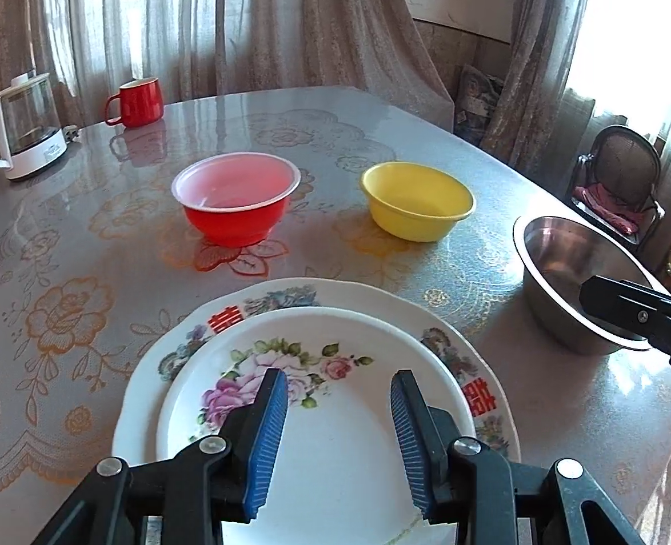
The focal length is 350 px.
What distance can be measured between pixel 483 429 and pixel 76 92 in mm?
1934

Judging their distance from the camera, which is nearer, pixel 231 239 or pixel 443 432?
pixel 443 432

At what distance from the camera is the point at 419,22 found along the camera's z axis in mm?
1929

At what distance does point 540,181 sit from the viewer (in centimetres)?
208.4

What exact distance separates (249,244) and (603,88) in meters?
2.384

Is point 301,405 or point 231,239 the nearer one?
point 301,405

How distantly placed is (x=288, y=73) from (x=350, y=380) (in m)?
1.748

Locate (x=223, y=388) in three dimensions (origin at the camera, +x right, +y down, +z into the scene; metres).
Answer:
(-0.061, 0.062, 0.175)

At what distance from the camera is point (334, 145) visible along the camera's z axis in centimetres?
49.6

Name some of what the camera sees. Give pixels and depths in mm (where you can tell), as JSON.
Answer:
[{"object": "glass kettle", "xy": [23, 133]}, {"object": "large round table", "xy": [55, 207], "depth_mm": 342}, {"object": "red mug", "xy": [138, 101], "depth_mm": 520}]

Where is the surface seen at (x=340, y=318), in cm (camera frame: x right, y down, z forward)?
(0.3, 2.7, 20.1)

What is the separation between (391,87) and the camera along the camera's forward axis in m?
1.668

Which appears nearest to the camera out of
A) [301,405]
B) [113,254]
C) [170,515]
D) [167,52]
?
[170,515]

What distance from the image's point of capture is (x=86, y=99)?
4.048 feet

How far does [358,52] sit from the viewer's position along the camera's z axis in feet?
4.918

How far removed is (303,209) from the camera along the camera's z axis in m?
0.356

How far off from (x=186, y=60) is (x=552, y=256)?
1778 millimetres

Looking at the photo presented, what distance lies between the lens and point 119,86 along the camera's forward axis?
1.292m
